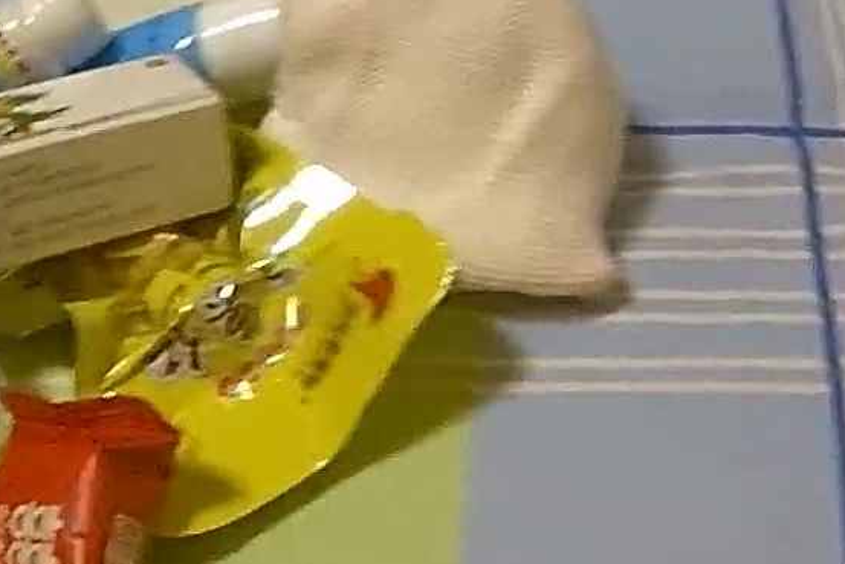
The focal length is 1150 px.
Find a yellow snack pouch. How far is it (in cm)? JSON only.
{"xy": [263, 324], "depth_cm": 23.4}
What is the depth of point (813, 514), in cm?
19.7
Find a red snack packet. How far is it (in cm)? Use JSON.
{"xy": [77, 489], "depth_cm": 20.7}
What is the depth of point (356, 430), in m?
0.232
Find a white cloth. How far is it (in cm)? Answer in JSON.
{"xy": [442, 69], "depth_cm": 22.8}
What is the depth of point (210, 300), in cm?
23.5
